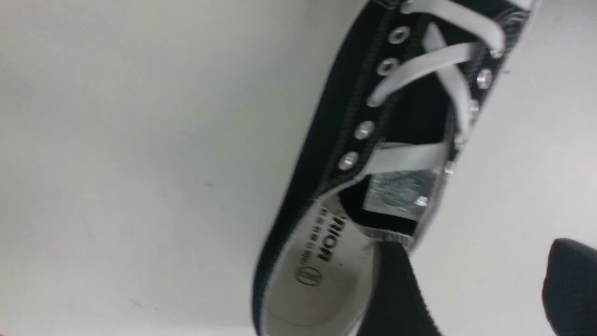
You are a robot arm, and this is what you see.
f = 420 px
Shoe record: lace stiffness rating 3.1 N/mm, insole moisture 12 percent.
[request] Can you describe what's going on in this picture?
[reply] A black canvas sneaker with white laces lies on a pale, plain surface, seen from above. Its opening faces the bottom of the picture, showing a light insole with dark printing. Two dark gripper fingers reach in at the lower and right edges.
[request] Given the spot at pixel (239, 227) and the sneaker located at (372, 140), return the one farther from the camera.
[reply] spot at pixel (239, 227)
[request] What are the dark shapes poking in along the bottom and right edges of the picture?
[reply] The gripper's fingers
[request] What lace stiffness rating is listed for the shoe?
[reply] 3.1 N/mm
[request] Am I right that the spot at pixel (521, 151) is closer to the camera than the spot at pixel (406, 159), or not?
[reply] no
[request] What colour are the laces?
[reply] The laces are white.
